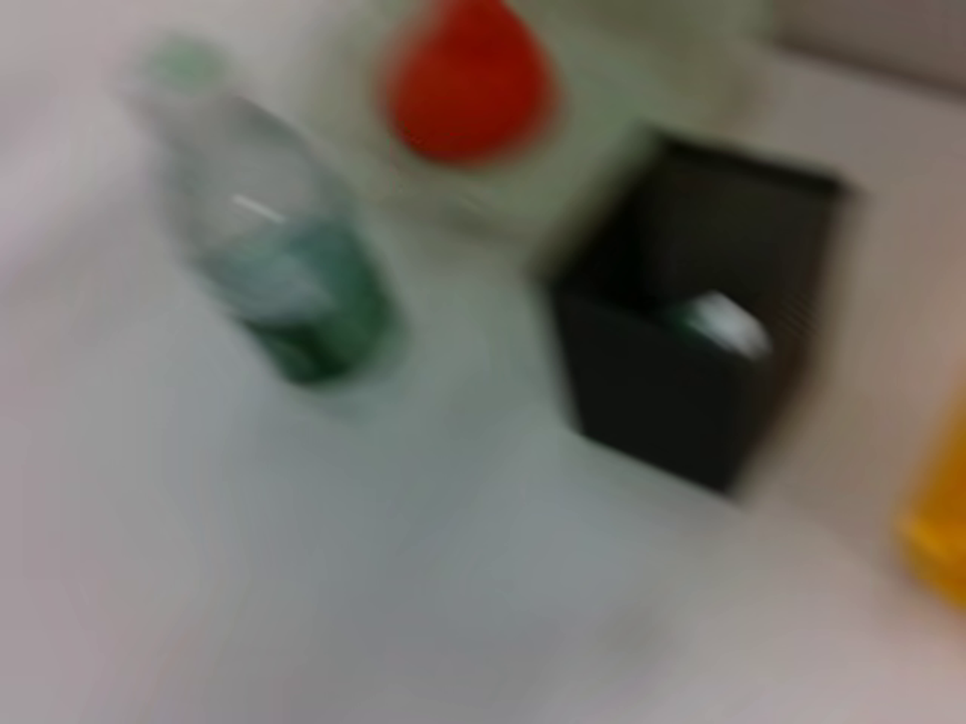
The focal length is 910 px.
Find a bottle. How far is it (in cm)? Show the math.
Location: (260, 214)
Endpoints: (190, 261), (314, 160)
Size in the image = sqrt((314 - 190)**2 + (261 - 160)**2) = 160 px
Actual size ~ 5.7 cm
Distance from the camera = focal length * actual size / size in the image = 910 * 5.7 / 160 = 32.4 cm
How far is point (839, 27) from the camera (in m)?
0.44
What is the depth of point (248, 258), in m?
0.32
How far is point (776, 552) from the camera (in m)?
0.32
